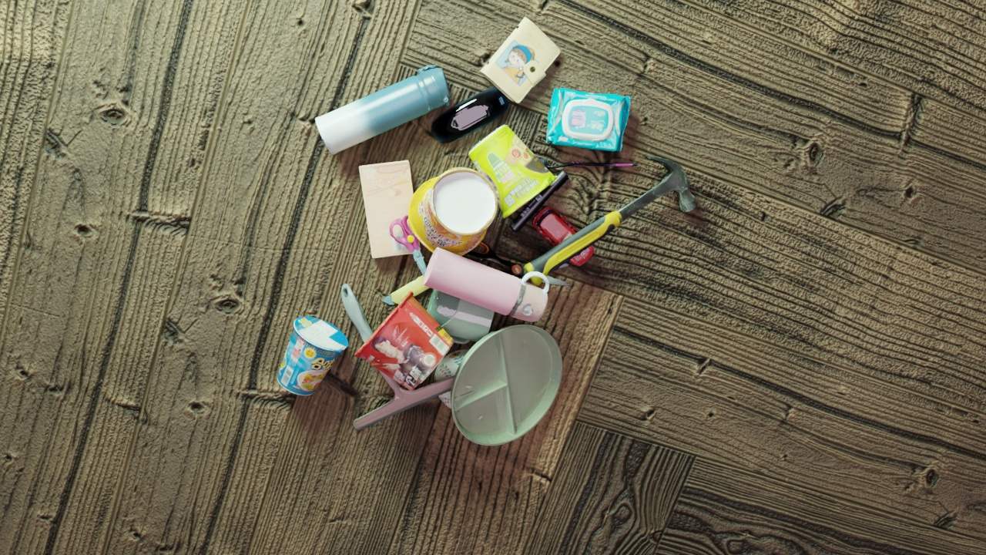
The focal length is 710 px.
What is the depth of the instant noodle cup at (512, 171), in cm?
115.7
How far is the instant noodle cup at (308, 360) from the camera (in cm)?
120.7
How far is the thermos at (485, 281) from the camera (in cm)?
113.9
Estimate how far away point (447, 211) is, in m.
1.083
